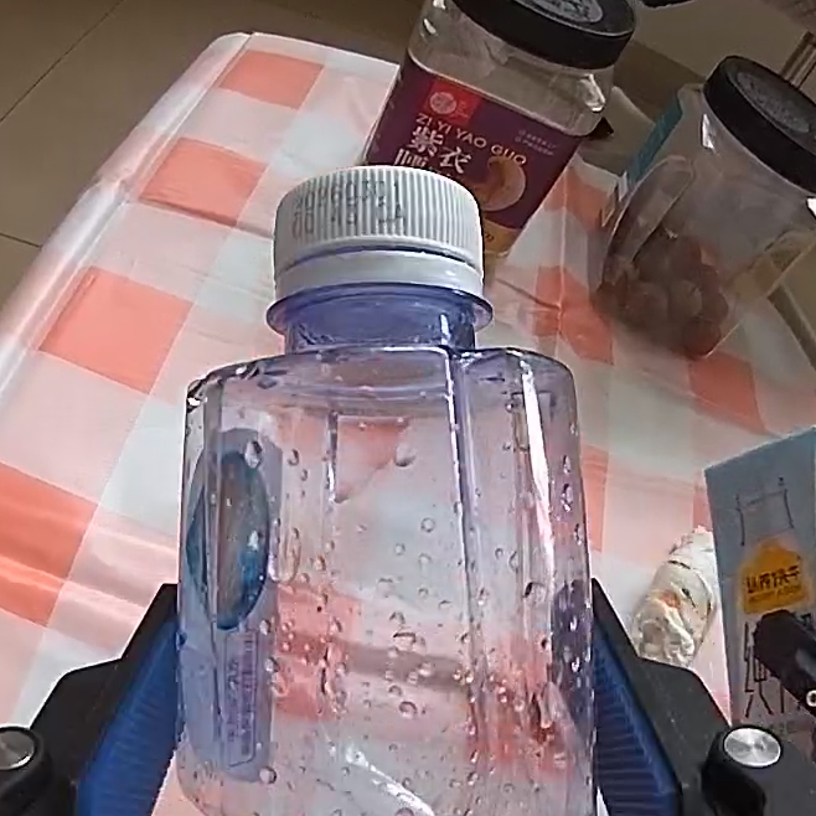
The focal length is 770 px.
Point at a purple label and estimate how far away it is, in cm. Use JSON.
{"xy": [440, 125], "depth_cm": 34.1}
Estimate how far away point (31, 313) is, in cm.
32.6
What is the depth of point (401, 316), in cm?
10.2
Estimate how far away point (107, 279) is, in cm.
34.8
